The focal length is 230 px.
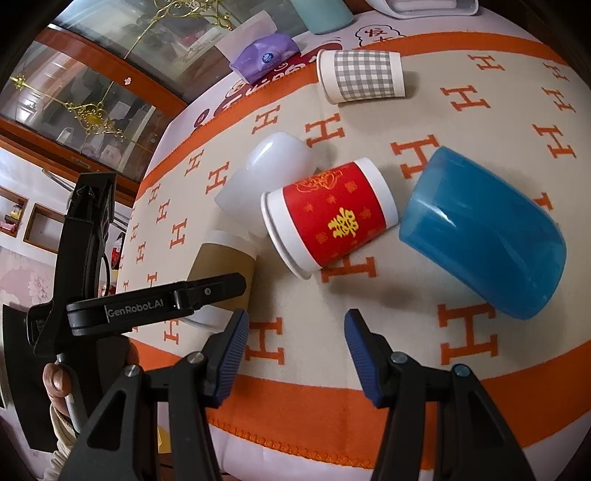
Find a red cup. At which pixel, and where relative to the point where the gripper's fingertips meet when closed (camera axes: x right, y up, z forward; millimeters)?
(328, 218), offset (18, 57, 1)

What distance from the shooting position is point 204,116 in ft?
1.449

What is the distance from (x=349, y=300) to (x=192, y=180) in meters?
0.332

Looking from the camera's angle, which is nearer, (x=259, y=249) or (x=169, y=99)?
(x=259, y=249)

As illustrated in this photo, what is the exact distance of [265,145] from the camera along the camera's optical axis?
0.184 meters

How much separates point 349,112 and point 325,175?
14.1cm

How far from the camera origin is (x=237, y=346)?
3.76 inches

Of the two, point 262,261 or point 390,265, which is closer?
point 390,265

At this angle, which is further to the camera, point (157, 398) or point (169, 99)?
point (169, 99)

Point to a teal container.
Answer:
(321, 14)

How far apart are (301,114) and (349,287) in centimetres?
22.7

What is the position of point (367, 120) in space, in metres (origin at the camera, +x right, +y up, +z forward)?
(0.075, 0.141, 0.199)

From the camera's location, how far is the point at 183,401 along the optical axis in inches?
2.01

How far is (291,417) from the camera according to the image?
0.525 ft

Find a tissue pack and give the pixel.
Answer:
[264,55]

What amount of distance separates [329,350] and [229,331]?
0.096 meters

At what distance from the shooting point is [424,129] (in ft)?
0.539

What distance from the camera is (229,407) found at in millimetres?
194

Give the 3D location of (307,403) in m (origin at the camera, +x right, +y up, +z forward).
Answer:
(0.010, -0.122, 0.157)

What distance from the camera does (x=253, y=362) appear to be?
0.637 ft
